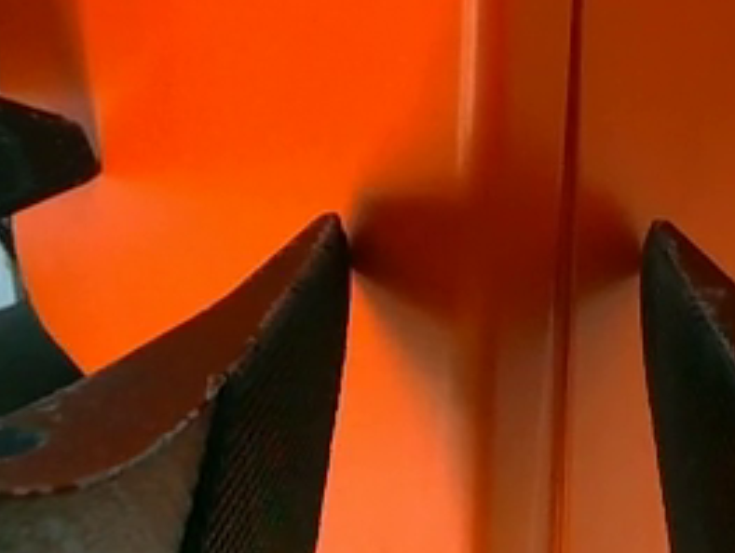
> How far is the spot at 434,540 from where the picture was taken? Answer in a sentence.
From the viewpoint of this photo, the spot at 434,540 is 15.0 centimetres away.
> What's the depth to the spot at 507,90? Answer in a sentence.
Along the camera's viewing axis, the spot at 507,90 is 11.7 centimetres out.
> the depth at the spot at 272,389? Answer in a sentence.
The distance between the lens and the spot at 272,389 is 10.8 centimetres.
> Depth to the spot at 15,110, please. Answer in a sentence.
The spot at 15,110 sits 21.7 centimetres from the camera.
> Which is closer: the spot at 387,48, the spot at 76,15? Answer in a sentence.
In the comparison between the spot at 387,48 and the spot at 76,15, the closer to the camera is the spot at 387,48.
